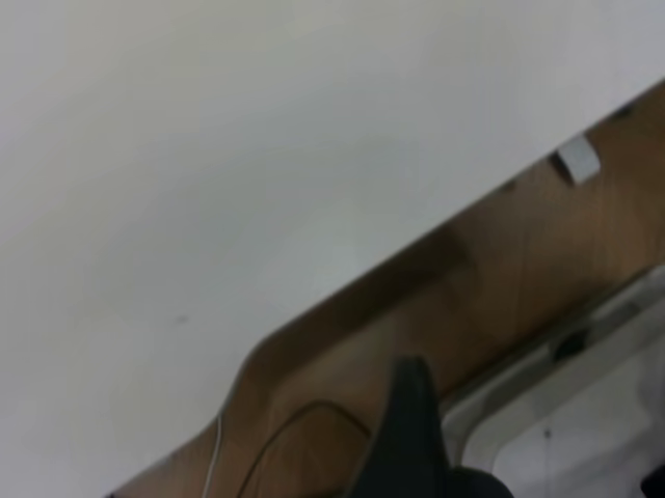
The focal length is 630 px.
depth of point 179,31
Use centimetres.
37.9
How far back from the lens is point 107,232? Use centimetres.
35.0
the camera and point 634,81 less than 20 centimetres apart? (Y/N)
N.
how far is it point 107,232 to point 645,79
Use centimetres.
32.9
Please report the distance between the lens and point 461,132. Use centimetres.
37.4
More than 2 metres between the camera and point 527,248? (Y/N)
N.
